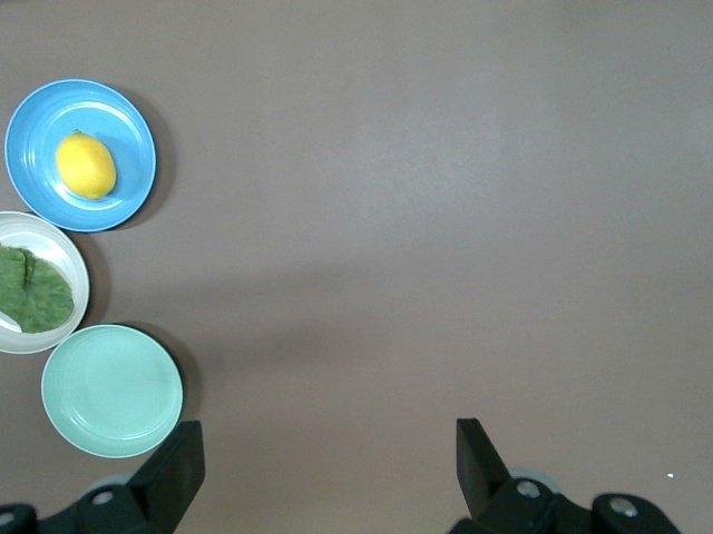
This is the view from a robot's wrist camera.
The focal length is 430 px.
In this image, the depth of the lemon is roughly 21.0 in.
The camera sees the blue plate at a depth of 22.7 in.
The real-world distance between the lettuce at (35, 288) and the lemon at (86, 166) is approximately 8.1 in.
The distance from the camera to the lettuce is 23.6 in.
